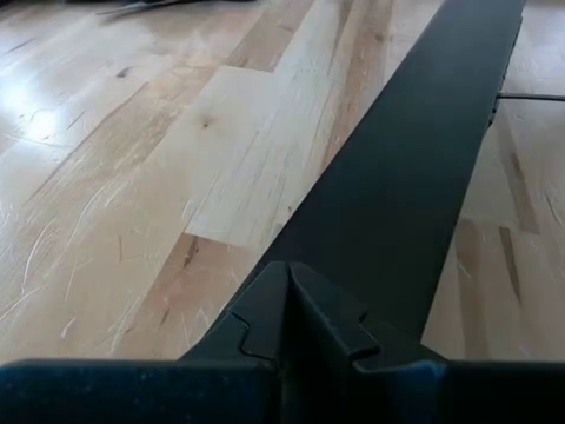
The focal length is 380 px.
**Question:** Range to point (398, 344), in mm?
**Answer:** Approximately 64 mm

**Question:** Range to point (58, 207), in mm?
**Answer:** Approximately 154 mm

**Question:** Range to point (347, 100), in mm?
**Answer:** Approximately 224 mm

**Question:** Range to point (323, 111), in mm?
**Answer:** Approximately 216 mm

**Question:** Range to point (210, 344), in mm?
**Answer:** Approximately 60 mm

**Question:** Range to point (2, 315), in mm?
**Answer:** Approximately 122 mm

